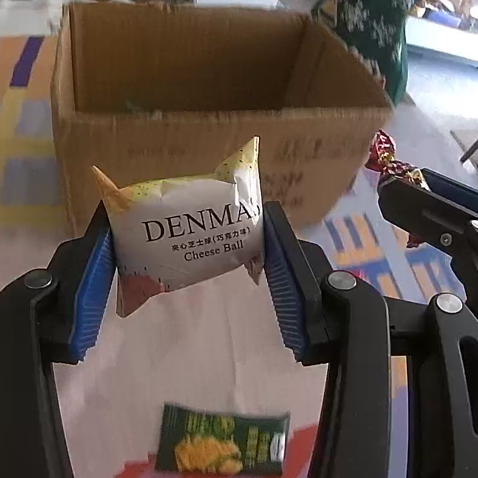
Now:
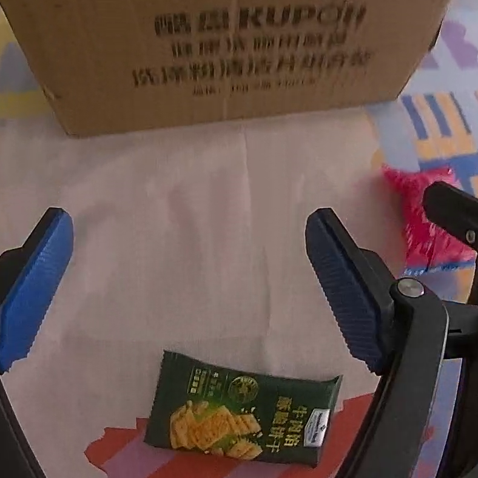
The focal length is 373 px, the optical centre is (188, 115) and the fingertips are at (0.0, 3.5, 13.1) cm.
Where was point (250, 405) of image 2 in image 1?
[230, 435]
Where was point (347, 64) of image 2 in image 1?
[287, 206]
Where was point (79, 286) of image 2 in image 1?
[95, 361]
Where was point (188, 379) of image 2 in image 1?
[184, 422]
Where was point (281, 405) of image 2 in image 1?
[251, 432]
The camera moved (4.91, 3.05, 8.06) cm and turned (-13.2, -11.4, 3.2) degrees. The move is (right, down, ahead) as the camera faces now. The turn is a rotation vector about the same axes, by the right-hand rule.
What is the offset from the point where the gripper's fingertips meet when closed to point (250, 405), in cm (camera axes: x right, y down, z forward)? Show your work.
In image 1: (230, 435)
Lens distortion: too large to triangulate
Depth ≈ 13.2 cm
Right of the camera ≈ 2.9 cm
Down from the camera ≈ 13.4 cm
Offset = (right, down, depth) − fingertips = (2.9, 13.4, 13.2) − (0.0, 3.5, 13.1) = (2.9, 9.9, 0.1) cm
Would the fingertips close on that exact spot? no
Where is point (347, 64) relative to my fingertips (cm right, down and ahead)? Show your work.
In image 1: (287, 206)
Lens distortion: too large to triangulate
Depth ≈ 19.7 cm
Right of the camera ≈ 9.0 cm
Down from the camera ≈ -2.9 cm
Offset = (right, down, depth) − fingertips = (9.0, -2.9, 19.7) − (0.0, 3.5, 13.1) = (9.0, -6.4, 6.6) cm
Would the fingertips close on that exact spot? no
